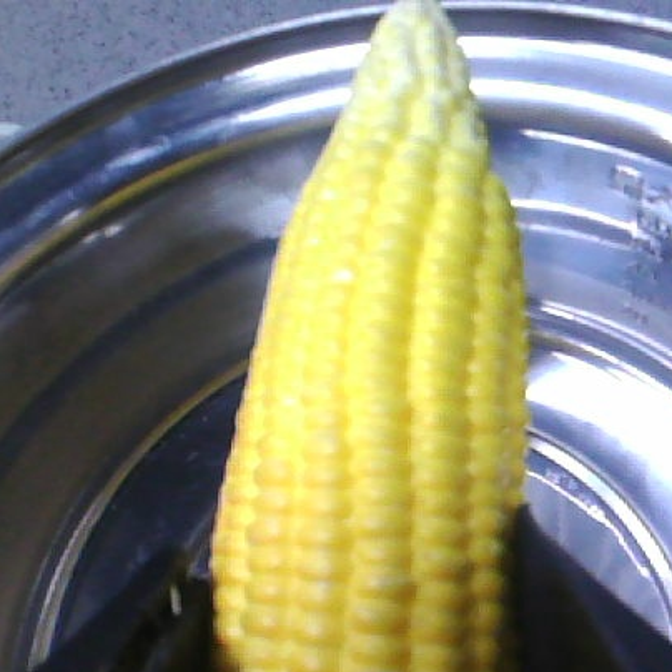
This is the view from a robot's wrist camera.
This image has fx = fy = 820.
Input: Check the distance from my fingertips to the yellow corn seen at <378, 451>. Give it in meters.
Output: 0.028 m
